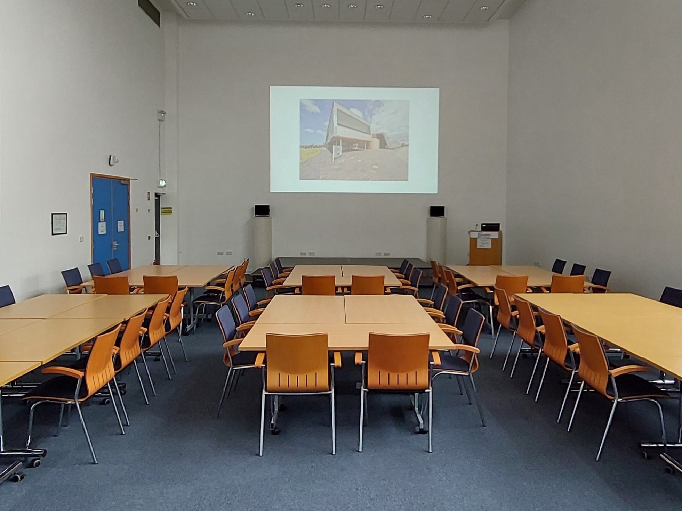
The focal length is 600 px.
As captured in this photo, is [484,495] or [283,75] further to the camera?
[283,75]

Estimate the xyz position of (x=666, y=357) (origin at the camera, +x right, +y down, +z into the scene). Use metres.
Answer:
(1.93, 0.60, 3.55)

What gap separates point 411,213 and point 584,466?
9640mm

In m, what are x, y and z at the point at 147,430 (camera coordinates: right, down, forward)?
(-1.42, 1.30, 4.44)

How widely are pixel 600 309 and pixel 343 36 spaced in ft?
31.1

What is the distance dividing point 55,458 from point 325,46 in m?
10.8

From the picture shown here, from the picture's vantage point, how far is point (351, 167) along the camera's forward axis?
42.8ft

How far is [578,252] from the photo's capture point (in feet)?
31.2

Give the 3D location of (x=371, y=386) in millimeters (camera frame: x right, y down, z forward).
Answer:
(205, 876, 4013)

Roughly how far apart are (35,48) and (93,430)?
207 inches

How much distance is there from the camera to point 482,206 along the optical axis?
43.5 ft

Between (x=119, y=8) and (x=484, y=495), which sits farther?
(x=119, y=8)

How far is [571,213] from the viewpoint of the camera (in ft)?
32.1

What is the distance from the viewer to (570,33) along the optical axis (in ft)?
32.0

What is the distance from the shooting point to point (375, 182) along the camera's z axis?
13072mm

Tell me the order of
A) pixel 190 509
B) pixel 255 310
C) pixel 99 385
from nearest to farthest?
pixel 190 509
pixel 99 385
pixel 255 310

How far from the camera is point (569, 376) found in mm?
5819

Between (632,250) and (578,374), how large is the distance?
418cm

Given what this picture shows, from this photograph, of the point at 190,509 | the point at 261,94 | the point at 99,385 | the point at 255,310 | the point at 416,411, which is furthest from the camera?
the point at 261,94

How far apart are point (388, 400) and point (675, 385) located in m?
2.57

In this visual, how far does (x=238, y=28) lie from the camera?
42.3 feet

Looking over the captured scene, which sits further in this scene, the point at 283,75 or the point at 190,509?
the point at 283,75

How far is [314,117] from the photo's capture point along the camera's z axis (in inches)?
510
